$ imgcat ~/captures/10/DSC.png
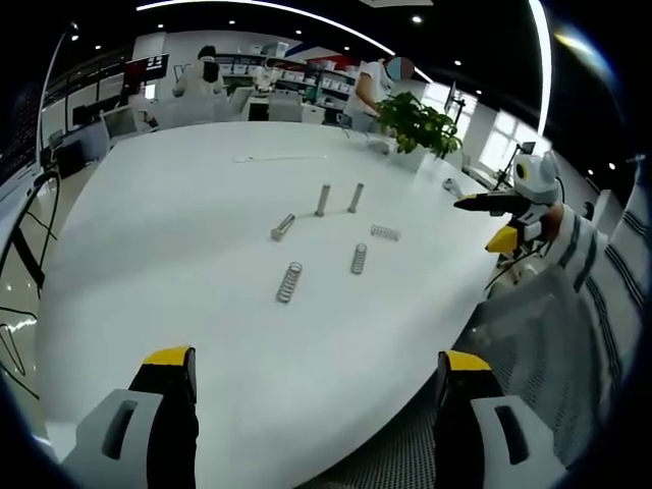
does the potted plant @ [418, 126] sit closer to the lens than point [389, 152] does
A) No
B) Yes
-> B
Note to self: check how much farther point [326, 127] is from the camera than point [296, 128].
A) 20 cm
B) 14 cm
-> A
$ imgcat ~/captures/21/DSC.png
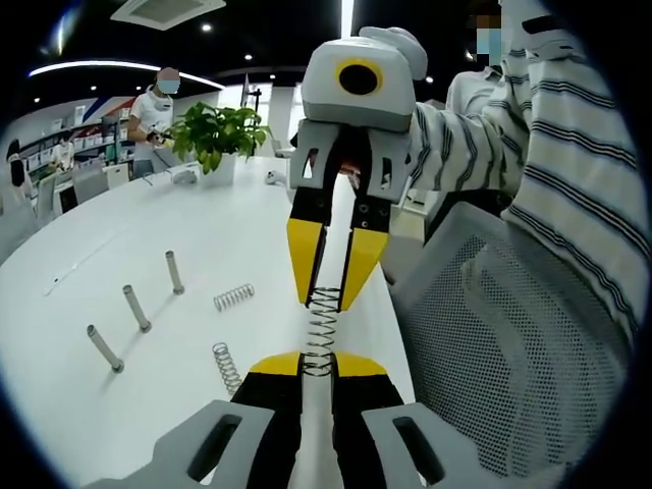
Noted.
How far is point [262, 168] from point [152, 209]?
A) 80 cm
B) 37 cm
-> A
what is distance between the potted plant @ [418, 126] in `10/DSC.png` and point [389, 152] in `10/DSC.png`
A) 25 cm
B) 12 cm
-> A
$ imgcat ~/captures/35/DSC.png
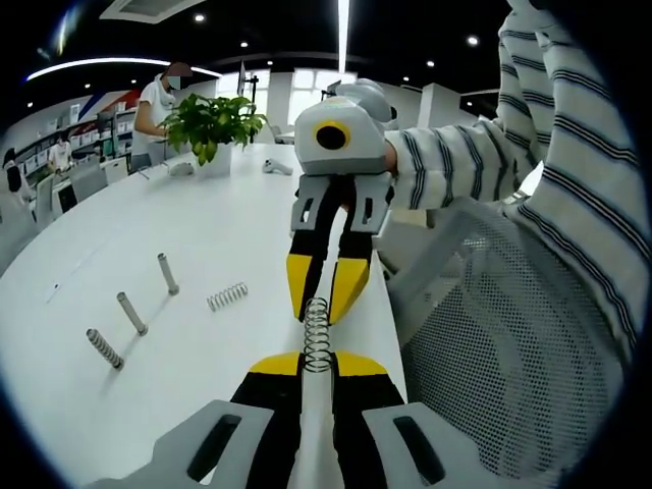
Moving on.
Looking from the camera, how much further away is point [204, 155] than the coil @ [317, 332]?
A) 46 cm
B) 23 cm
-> A
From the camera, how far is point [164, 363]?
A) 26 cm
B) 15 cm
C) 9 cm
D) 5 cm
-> B
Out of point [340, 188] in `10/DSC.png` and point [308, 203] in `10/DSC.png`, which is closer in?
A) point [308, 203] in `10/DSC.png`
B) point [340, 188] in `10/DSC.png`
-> A
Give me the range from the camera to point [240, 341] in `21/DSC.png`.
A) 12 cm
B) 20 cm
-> B
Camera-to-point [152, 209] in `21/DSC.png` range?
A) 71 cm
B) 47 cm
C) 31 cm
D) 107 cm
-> B
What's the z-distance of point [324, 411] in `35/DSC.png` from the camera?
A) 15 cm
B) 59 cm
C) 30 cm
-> A
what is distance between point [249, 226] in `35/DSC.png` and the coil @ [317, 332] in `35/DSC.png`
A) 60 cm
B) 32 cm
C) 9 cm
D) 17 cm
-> B
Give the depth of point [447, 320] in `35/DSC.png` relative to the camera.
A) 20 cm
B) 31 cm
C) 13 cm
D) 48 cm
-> A
